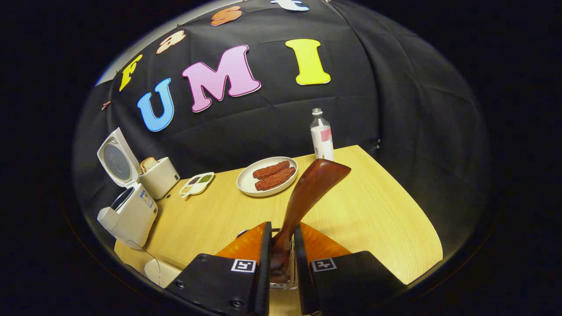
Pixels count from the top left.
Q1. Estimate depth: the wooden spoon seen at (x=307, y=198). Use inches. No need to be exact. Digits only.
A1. 4

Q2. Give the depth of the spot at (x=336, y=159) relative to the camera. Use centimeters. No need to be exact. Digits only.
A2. 44

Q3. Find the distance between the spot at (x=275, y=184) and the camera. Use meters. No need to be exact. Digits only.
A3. 0.39

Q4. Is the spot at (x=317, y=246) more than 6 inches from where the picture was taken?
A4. no

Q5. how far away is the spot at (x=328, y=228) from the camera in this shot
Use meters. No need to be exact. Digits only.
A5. 0.23

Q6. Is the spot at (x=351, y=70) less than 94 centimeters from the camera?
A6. yes

